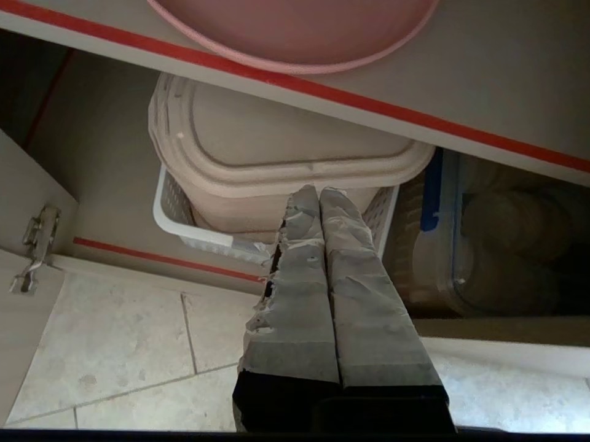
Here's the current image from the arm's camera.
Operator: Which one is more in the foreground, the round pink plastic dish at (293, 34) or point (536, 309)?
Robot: the round pink plastic dish at (293, 34)
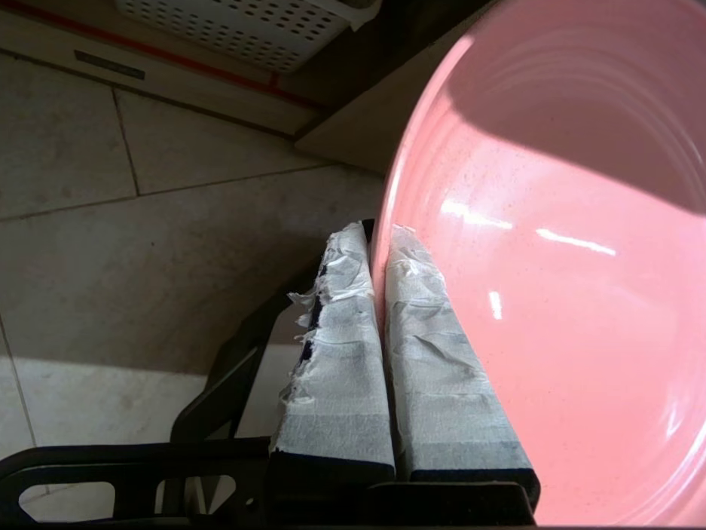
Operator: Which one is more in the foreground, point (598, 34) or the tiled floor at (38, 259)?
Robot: point (598, 34)
